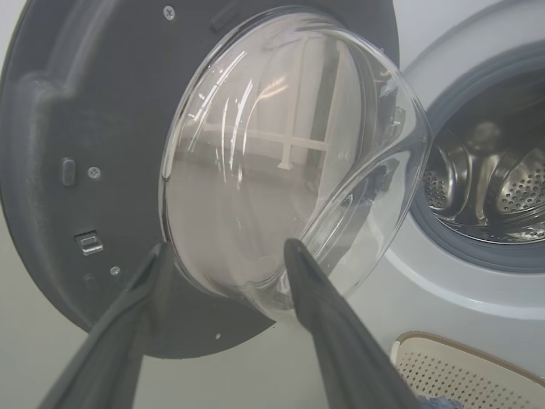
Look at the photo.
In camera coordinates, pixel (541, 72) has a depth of 39.2 centimeters.
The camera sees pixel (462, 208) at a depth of 80.6 centimeters.
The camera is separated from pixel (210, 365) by 56.7 centimeters.
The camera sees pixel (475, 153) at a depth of 75.6 centimeters.
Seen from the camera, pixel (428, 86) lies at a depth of 45.1 centimeters.
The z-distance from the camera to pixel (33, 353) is 44.9 centimeters.
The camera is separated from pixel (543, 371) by 50.6 centimeters.
